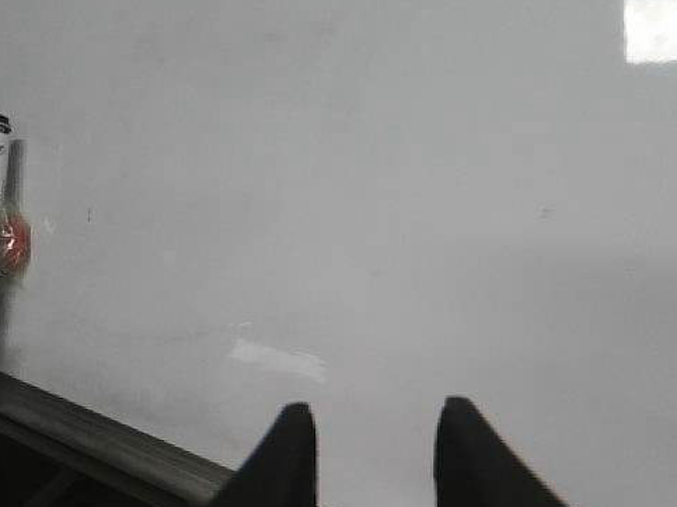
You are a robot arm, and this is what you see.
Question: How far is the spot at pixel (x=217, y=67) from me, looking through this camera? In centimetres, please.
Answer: Looks like 37.2 cm.

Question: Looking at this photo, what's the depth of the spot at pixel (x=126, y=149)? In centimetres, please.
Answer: Close to 39.3 cm.

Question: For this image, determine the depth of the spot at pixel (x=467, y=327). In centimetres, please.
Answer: Close to 28.1 cm.

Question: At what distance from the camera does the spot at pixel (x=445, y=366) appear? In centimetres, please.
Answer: 28.2 cm or so.

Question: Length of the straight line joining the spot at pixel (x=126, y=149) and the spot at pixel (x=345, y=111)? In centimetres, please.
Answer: Roughly 13.7 cm in a straight line.

